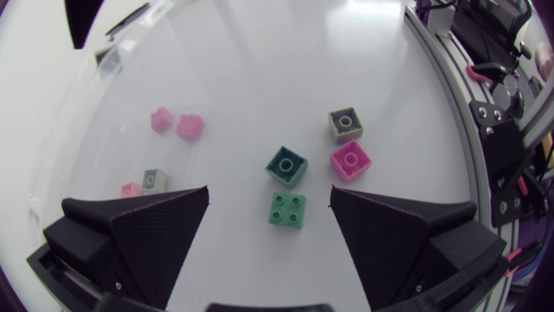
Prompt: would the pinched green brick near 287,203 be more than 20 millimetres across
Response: Yes.

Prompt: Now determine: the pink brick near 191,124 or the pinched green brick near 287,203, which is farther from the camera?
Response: The pink brick.

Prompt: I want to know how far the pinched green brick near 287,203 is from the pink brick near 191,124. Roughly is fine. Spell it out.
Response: One hundred seventy millimetres.

